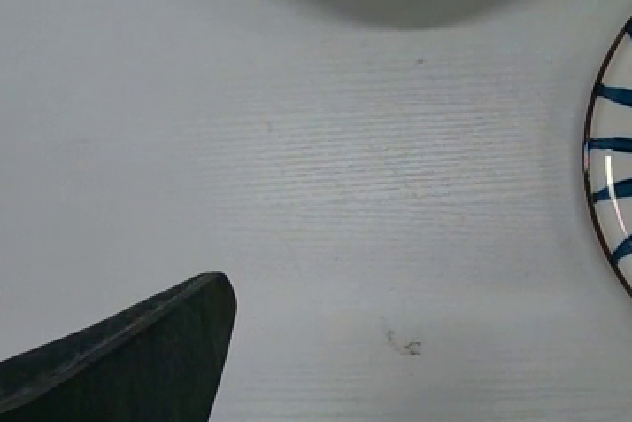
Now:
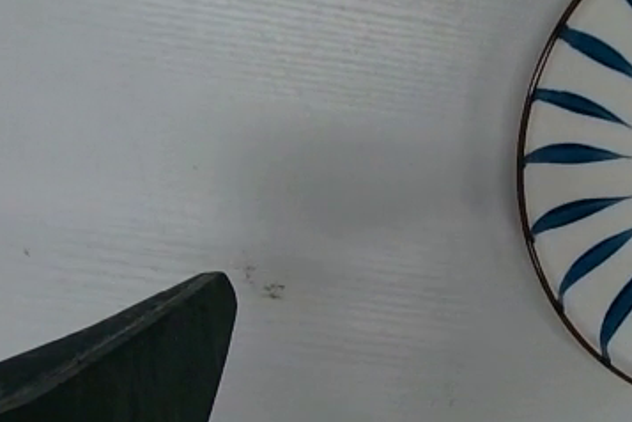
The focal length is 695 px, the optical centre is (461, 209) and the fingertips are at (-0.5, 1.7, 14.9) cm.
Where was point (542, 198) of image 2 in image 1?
[617, 229]
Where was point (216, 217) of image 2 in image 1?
[357, 294]
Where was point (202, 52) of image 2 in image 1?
[329, 169]
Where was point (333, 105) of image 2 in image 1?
[434, 189]
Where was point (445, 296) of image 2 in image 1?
[556, 330]
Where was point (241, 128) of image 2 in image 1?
[366, 221]
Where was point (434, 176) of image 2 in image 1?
[524, 229]
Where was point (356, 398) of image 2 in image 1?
out of view
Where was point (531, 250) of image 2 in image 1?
[619, 274]
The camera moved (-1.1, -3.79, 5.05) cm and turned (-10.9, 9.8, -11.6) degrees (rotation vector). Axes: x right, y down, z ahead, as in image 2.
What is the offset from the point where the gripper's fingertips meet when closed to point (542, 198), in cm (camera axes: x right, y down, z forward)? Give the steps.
Same point in image 1: (617, 229)
Lens distortion: small
With the camera's turn undone = (617, 229) rotated by (10.9, -9.8, 11.6) degrees = (503, 116)
Parallax in y = 116 − 198 = -82 px
Pixels from centre = 116 − 209 = -93 px
Depth = (focal length × move down − pixels from centre × move ahead) ÷ parallax = (695 × (-3.79) − (-93) × 5.05) ÷ (-82) = (-2634.05 − (-469.65)) ÷ (-82) = -2164.4 ÷ (-82) = 26.4 cm
Right of the camera = (x − centre x) × depth ÷ focal length = (542 − 461) × 26.4 ÷ 695 = 3.1 cm
Down from the camera = (y − centre y) × depth ÷ focal length = (198 − 209) × 26.4 ÷ 695 = -0.4 cm
Offset = (right, down, depth) − fingertips = (3.1, -0.4, 26.4) − (-0.5, 1.7, 14.9) = (3.6, -2.1, 11.5) cm
Between the fingers? no
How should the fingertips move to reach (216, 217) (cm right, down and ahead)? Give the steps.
Same point in image 1: (357, 294)
Lens distortion: small
With the camera's turn undone = (357, 294) rotated by (10.9, -9.8, 11.6) degrees = (230, 127)
Parallax in y = 127 − 217 = -90 px
Pixels from centre = 127 − 209 = -82 px
Depth = (focal length × move down − pixels from centre × move ahead) ÷ parallax = (695 × (-3.79) − (-82) × 5.05) ÷ (-90) = (-2634.05 − (-414.1)) ÷ (-90) = -2219.95 ÷ (-90) = 24.7 cm
Right of the camera = (x − centre x) × depth ÷ focal length = (216 − 461) × 24.7 ÷ 695 = -8.7 cm
Down from the camera = (y − centre y) × depth ÷ focal length = (217 − 209) × 24.7 ÷ 695 = 0.3 cm
Offset = (right, down, depth) − fingertips = (-8.7, 0.3, 24.7) − (-0.5, 1.7, 14.9) = (-8.2, -1.4, 9.8) cm
Between the fingers? no
